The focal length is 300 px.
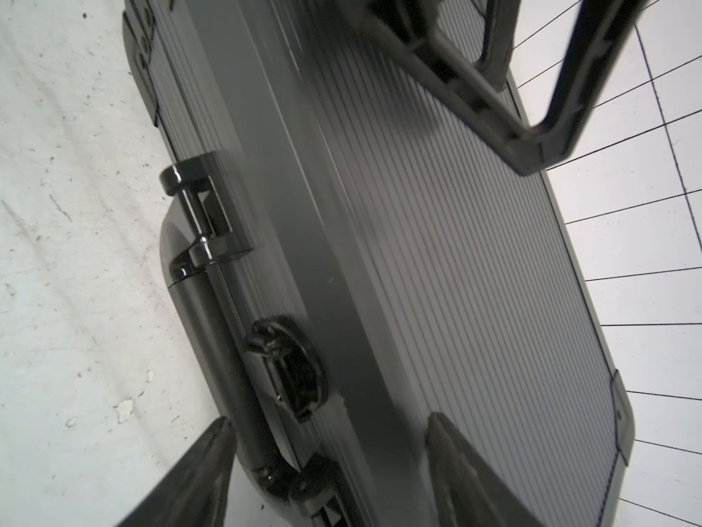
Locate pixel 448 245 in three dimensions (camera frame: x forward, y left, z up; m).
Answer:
(0.120, -0.038, 0.007)

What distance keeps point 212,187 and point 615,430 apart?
0.272m

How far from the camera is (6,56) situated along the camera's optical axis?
0.119 metres

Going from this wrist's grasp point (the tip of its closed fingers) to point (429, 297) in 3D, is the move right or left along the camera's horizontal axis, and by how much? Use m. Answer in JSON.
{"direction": "right", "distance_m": 0.034}

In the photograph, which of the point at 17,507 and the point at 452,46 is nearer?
the point at 452,46

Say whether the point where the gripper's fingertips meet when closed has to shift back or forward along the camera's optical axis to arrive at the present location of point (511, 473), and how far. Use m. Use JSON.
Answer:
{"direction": "forward", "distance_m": 0.026}

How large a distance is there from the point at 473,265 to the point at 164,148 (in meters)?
0.166

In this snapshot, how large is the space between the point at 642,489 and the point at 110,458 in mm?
564

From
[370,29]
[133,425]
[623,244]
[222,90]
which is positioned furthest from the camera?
[623,244]

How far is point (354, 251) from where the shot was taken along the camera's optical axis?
0.087 m

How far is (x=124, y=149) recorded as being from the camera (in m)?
0.141

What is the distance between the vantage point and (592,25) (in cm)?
7.2

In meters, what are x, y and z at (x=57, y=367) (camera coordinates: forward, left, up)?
(0.114, 0.122, -0.040)

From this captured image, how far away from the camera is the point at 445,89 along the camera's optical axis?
0.259 ft

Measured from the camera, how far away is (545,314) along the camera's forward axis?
0.548ft

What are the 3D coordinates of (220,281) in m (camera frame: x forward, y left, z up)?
(0.115, 0.053, -0.007)

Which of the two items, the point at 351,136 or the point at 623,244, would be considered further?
the point at 623,244

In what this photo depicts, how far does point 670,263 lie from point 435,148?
414 mm

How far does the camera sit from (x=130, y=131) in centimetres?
14.5

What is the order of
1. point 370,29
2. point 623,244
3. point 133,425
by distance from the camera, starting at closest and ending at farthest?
1. point 370,29
2. point 133,425
3. point 623,244

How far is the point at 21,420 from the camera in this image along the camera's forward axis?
0.345 feet

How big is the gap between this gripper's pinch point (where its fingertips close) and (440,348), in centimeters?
4.5

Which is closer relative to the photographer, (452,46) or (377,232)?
(452,46)

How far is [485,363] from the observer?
0.123 meters

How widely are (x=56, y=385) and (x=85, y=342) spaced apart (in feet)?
0.057

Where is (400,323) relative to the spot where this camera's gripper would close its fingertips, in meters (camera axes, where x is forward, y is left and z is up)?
(0.001, -0.022, 0.032)

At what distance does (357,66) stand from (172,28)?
0.067 metres
